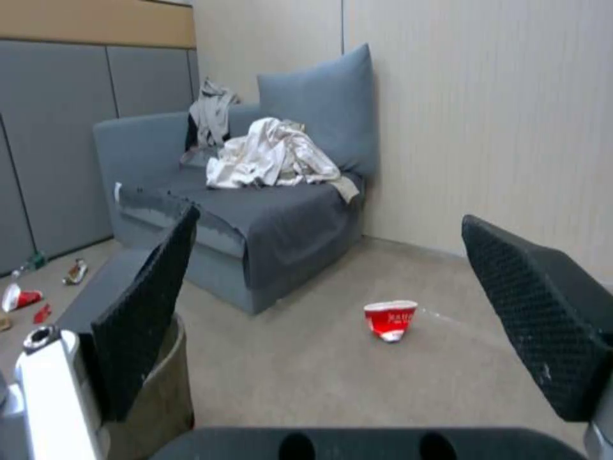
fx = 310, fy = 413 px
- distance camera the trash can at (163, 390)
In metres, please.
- Approx. 0.519 m
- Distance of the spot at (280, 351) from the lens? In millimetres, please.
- Approx. 937 mm
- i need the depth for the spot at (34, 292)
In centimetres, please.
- Approx. 139.1 cm
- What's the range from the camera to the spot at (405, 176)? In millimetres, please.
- Approx. 1410 mm
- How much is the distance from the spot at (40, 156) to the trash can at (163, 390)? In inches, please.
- Approx. 69.1 in
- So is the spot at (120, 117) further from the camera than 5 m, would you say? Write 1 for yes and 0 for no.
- 0
